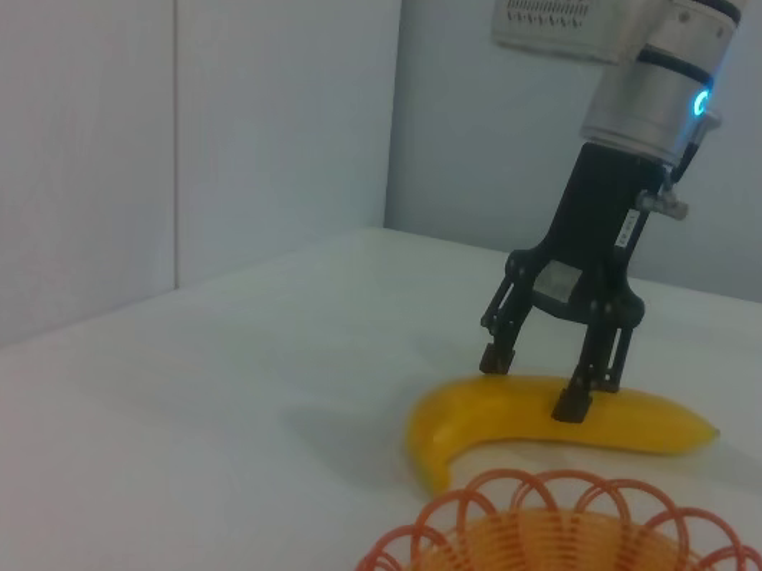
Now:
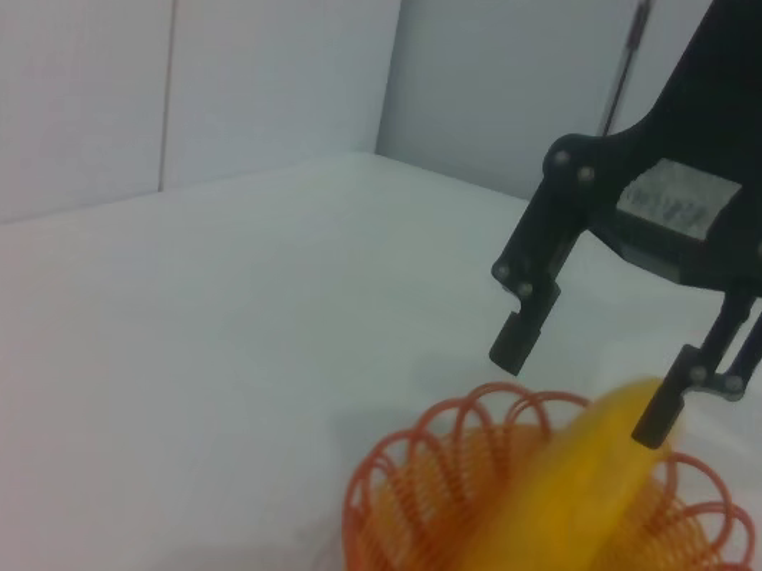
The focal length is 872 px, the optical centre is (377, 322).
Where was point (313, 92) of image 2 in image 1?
[315, 176]
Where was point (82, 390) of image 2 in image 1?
[102, 495]
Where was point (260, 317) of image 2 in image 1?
[273, 403]
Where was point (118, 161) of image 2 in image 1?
[130, 264]
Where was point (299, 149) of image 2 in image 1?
[306, 232]
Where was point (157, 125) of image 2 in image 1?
[165, 226]
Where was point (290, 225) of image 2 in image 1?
[301, 308]
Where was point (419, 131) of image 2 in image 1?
[423, 201]
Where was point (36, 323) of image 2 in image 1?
[57, 431]
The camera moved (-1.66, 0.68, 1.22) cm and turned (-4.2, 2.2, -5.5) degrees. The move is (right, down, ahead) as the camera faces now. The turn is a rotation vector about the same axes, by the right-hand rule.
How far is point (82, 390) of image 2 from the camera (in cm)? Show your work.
Same point in image 1: (102, 495)
Lens distortion: small
With the camera's turn undone = (102, 495) rotated by (4.2, -2.2, 5.5) degrees = (56, 403)
Parallax in x = 56 - 82 = -26 px
Pixels from centre = 56 - 377 = -321 px
Depth = (focal length * move right - pixels from centre * move ahead) / parallax = (872 * (-1.66) - (-321) * 1.22) / (-26) = (-1447.52 - (-391.62)) / (-26) = -1055.9 / (-26) = 40.6 cm
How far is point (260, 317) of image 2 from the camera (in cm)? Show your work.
Same point in image 1: (273, 403)
Lens distortion: small
With the camera's turn undone = (273, 403) rotated by (4.2, -2.2, 5.5) degrees = (235, 327)
Parallax in x = 235 - 260 = -25 px
Pixels from centre = 235 - 377 = -142 px
Depth = (focal length * move right - pixels from centre * move ahead) / parallax = (872 * (-1.66) - (-142) * 1.22) / (-25) = (-1447.52 - (-173.24)) / (-25) = -1274.28 / (-25) = 51.0 cm
